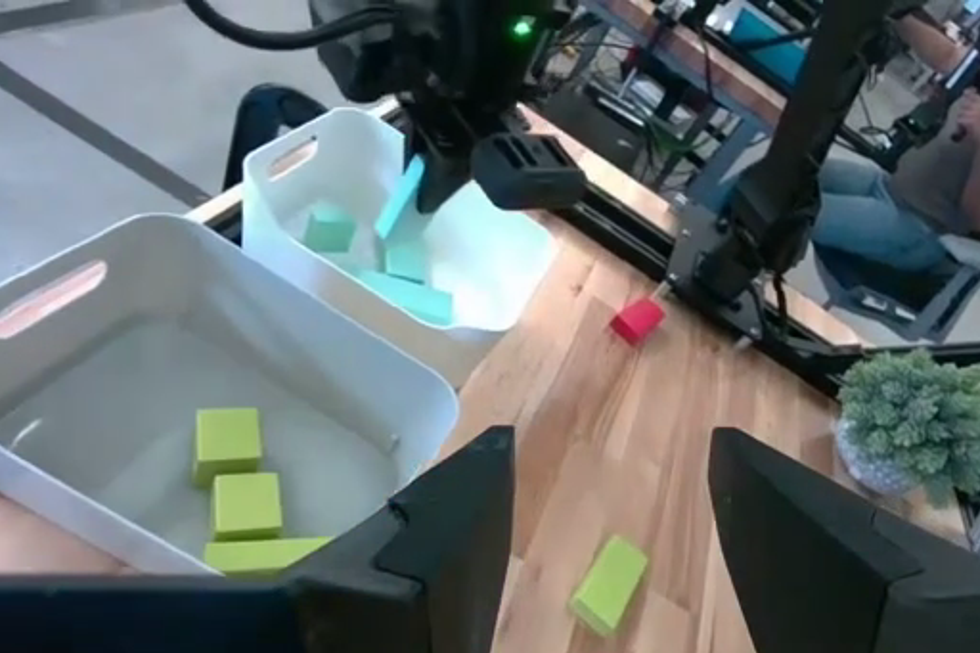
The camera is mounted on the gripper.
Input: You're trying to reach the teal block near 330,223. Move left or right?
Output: Left.
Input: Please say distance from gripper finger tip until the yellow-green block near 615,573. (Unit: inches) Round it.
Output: 13 in.
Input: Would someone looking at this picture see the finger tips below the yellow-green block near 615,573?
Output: No.
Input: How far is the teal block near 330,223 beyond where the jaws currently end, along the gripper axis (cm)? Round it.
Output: 36 cm.
